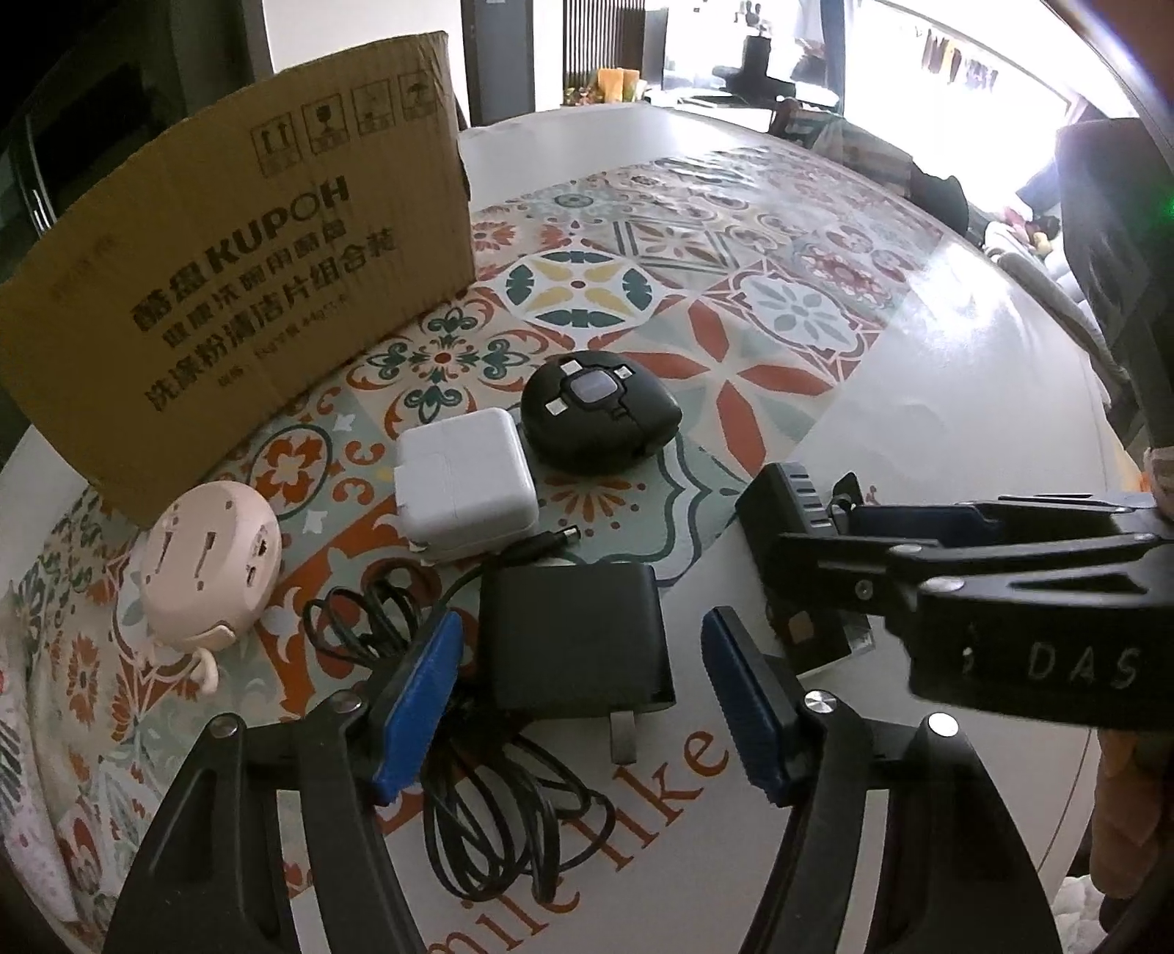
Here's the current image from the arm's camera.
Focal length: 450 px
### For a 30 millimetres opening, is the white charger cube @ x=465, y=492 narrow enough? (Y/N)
N

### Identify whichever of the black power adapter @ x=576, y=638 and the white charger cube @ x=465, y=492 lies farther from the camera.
the white charger cube

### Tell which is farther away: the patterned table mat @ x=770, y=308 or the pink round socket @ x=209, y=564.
the patterned table mat

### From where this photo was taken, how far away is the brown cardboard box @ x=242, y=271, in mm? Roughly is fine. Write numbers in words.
one hundred twenty-three millimetres

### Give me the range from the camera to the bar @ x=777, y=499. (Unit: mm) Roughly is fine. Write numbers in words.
one hundred thirty-nine millimetres

